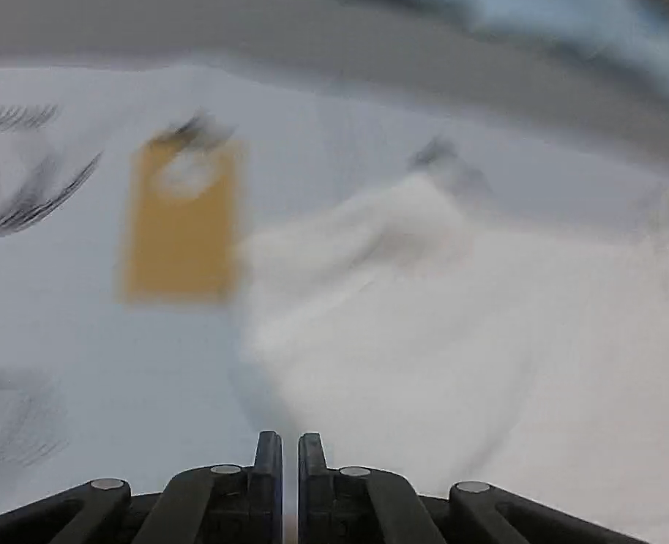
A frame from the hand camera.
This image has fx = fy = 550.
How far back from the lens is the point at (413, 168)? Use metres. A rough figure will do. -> 0.37 metres
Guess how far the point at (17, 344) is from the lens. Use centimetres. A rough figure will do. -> 22 centimetres
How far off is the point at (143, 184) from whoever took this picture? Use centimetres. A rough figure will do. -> 29 centimetres
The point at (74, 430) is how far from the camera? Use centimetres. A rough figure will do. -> 21 centimetres
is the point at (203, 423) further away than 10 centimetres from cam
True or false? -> true
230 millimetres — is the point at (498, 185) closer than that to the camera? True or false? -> false
